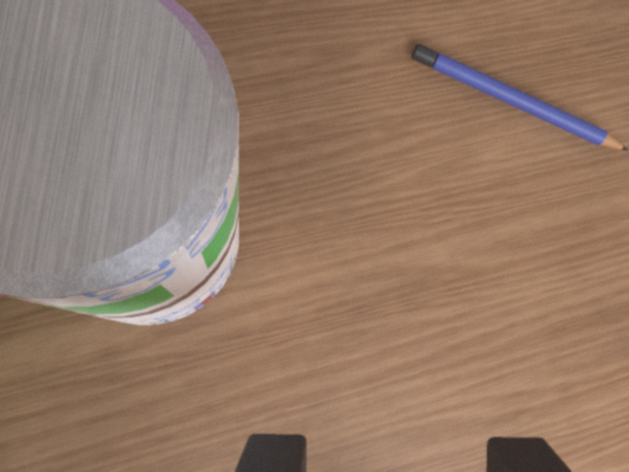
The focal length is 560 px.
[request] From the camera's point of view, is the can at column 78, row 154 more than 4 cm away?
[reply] yes
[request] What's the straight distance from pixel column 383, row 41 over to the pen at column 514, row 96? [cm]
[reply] 6.4 cm
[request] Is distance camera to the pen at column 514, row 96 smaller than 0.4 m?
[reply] yes
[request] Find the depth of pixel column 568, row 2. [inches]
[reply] 10.5 in
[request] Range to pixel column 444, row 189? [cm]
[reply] 23.9 cm
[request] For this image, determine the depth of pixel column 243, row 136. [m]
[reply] 0.232 m
